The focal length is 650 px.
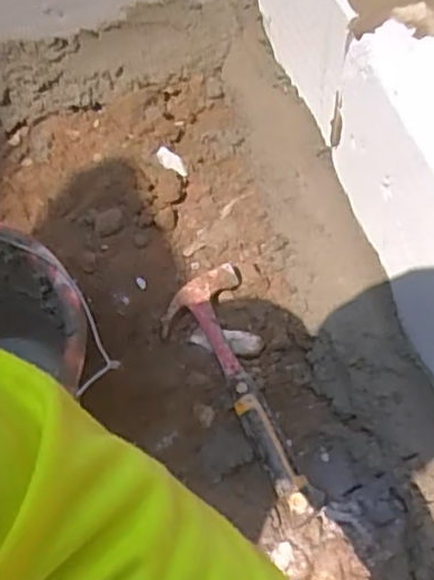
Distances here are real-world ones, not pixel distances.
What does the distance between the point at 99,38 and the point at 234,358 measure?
47.6 centimetres

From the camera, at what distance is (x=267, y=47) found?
2.705ft

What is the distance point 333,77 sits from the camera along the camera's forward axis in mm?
655

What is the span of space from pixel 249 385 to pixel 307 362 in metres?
0.070

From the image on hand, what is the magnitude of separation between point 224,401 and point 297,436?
8.3cm

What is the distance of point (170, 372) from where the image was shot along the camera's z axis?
2.255 feet

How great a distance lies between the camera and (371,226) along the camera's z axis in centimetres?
62.7

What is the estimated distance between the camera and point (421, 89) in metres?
0.529

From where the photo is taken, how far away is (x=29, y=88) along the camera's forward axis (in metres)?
0.856

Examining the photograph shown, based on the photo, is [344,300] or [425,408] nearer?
[425,408]

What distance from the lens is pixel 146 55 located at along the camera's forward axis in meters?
0.903

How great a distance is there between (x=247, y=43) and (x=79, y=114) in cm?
23.4

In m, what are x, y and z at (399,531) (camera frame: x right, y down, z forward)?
(0.170, 0.224, 0.581)

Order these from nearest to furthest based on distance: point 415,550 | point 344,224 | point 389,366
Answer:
point 415,550 → point 389,366 → point 344,224

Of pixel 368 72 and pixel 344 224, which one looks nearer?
pixel 368 72

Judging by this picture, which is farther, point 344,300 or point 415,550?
point 344,300

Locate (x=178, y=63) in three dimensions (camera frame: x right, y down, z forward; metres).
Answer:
(-0.050, -0.295, 0.892)

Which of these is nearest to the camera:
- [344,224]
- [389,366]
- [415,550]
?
[415,550]

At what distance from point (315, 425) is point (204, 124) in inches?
16.40

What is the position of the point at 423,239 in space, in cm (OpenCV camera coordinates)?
(16.8, -4.0, 53.0)

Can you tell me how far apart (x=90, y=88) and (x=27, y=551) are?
0.771 m

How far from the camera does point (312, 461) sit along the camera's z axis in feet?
2.089

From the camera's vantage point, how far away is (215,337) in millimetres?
690
